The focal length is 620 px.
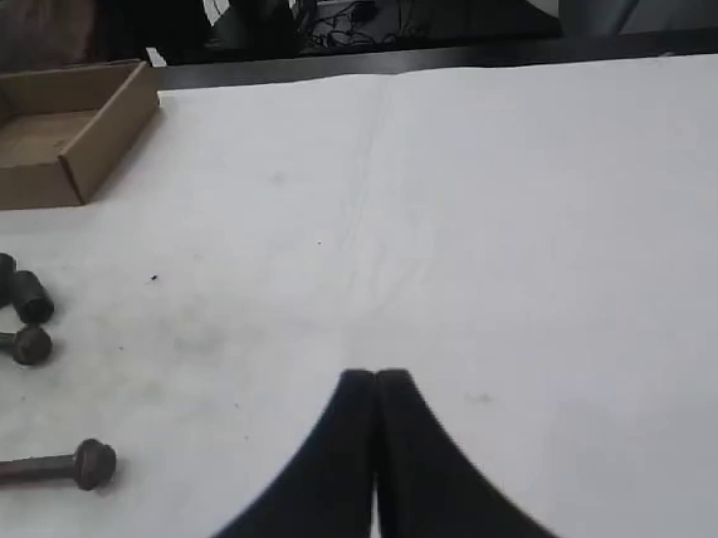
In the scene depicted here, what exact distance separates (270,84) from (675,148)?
34.0 cm

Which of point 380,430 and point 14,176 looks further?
point 14,176

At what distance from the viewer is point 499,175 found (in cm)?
40.1

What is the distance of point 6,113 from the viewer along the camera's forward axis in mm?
564

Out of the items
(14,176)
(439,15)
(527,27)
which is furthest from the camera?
(439,15)

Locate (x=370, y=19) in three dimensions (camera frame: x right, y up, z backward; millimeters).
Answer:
(49, 1075, -2605)

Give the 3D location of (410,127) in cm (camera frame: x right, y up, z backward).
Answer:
(3.9, 10.8, -46.3)

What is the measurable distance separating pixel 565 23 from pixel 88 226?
0.893 metres

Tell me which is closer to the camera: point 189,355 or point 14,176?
point 189,355

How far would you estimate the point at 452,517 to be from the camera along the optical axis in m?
0.071

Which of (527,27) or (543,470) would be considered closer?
(543,470)

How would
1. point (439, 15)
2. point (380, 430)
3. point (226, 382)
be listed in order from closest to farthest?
point (380, 430), point (226, 382), point (439, 15)

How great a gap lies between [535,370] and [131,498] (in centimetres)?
18.3

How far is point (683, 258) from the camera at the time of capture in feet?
1.056

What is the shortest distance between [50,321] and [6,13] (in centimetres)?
136.9

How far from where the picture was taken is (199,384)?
12.04 inches

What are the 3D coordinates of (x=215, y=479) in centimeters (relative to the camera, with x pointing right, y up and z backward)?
(-6.0, -8.8, -26.5)

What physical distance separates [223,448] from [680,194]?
292 millimetres

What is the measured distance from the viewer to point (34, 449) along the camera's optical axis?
29.1 centimetres

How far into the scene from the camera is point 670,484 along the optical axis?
0.770 feet

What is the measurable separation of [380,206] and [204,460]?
191mm

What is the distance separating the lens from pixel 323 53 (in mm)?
2276

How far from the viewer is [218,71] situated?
1.952ft
